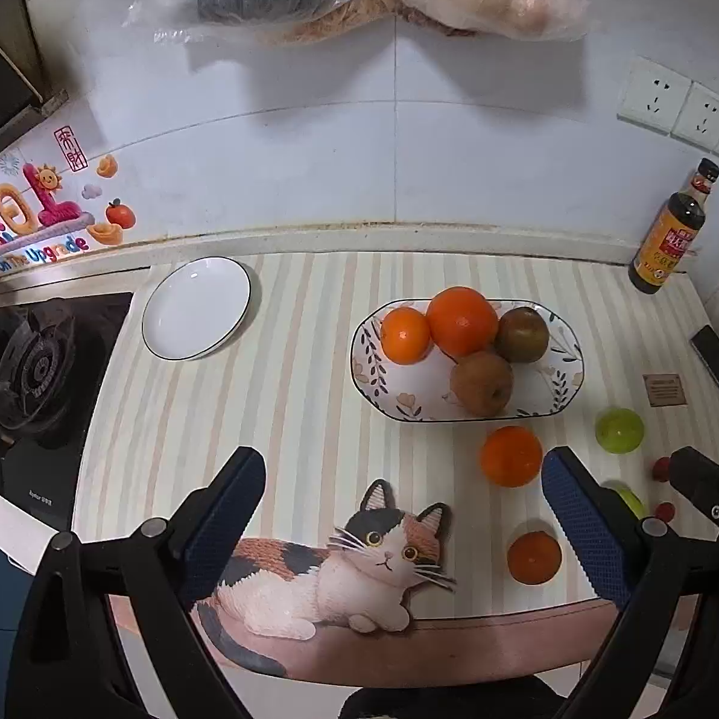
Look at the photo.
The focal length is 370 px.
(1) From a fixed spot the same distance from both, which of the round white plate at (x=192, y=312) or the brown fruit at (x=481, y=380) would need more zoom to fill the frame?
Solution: the brown fruit
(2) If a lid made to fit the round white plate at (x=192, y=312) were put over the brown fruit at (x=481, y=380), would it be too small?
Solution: no
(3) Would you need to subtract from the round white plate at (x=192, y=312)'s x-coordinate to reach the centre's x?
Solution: no
